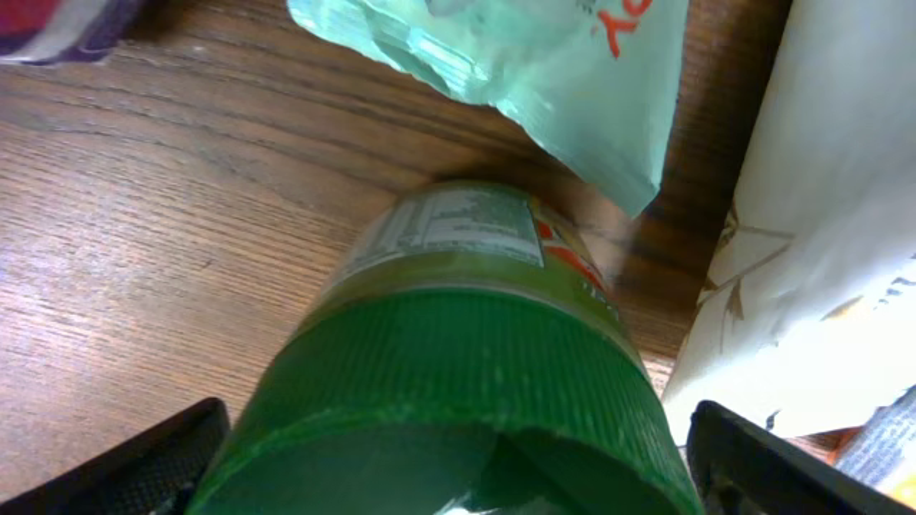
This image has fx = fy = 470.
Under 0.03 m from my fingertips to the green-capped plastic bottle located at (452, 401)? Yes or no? no
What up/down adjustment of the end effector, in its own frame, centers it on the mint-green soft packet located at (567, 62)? 3 in up
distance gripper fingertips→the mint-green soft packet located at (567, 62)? 3 in
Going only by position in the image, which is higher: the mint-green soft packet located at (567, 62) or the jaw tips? the mint-green soft packet located at (567, 62)
